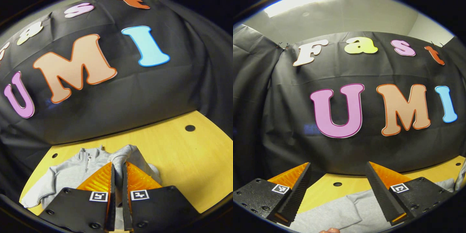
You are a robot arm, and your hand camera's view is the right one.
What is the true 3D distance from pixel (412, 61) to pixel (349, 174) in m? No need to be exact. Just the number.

0.97

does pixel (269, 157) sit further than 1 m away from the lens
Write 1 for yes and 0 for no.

0

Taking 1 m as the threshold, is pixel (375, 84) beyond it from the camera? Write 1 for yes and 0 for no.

0

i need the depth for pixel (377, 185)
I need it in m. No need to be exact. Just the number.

0.08

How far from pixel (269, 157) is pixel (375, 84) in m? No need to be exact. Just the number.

0.85

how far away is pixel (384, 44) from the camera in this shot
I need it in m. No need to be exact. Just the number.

0.56

